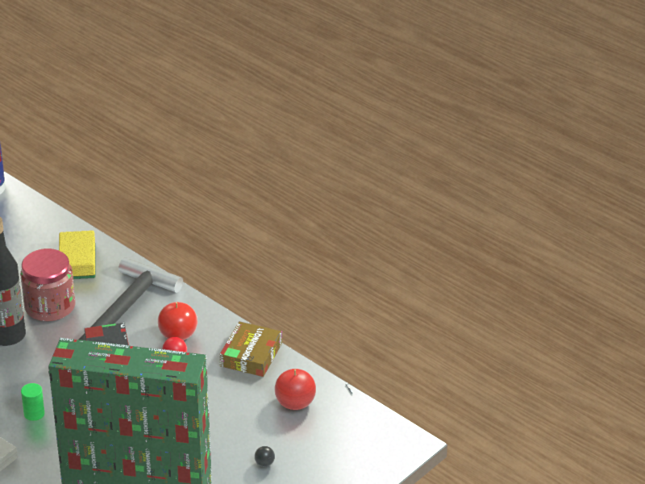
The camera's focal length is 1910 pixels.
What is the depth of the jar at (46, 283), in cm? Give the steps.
Real size ≈ 11.8 cm
Endpoints: (43, 248), (51, 320)
Size in the image = √((51 − 43)² + (320 − 248)²) = 72 px
Depth = focal length × real size ÷ size in the image = 1910 × 11.8 ÷ 72 = 313.0 cm
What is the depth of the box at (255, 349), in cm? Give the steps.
Real size ≈ 8.1 cm
Endpoints: (226, 343), (275, 354)
Size in the image = √((275 − 226)² + (354 − 343)²) = 50 px
Depth = focal length × real size ÷ size in the image = 1910 × 8.1 ÷ 50 = 309.4 cm
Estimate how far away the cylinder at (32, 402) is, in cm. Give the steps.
Real size ≈ 5.9 cm
Endpoints: (30, 383), (35, 421)
Size in the image = √((35 − 30)² + (421 − 383)²) = 38 px
Depth = focal length × real size ÷ size in the image = 1910 × 5.9 ÷ 38 = 296.6 cm
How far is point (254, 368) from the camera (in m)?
3.002
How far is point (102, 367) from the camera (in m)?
2.618
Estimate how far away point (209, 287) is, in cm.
428.1
